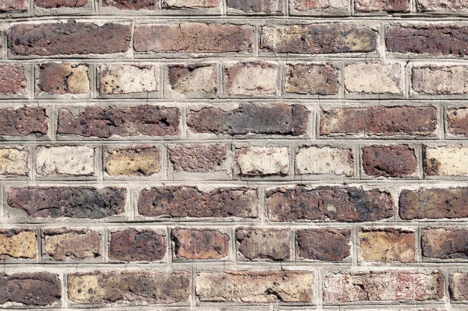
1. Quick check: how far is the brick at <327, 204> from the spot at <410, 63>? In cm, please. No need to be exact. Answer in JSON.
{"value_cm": 29}
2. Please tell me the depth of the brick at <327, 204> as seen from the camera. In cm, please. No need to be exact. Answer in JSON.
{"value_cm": 119}
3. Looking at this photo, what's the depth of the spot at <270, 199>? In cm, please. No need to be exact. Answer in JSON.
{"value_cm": 119}
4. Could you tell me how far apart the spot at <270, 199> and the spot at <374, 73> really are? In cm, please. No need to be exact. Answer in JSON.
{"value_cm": 29}
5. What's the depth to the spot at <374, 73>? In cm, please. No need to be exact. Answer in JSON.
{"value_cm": 120}
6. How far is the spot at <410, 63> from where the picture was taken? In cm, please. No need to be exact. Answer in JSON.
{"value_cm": 120}
